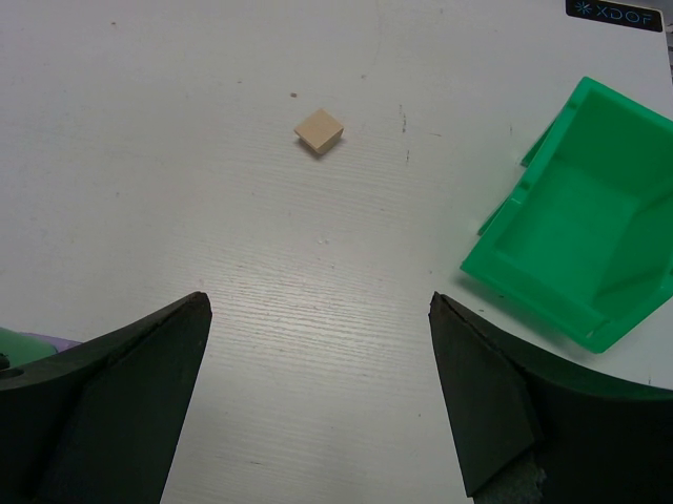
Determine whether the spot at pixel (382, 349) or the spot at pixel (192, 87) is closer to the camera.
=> The spot at pixel (382, 349)
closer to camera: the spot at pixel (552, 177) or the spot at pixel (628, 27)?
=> The spot at pixel (552, 177)
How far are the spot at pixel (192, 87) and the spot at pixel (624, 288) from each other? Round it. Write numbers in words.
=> Forty-two centimetres
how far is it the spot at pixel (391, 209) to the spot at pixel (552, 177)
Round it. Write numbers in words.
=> Sixteen centimetres
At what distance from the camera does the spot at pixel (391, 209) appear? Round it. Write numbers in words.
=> Thirty-seven centimetres
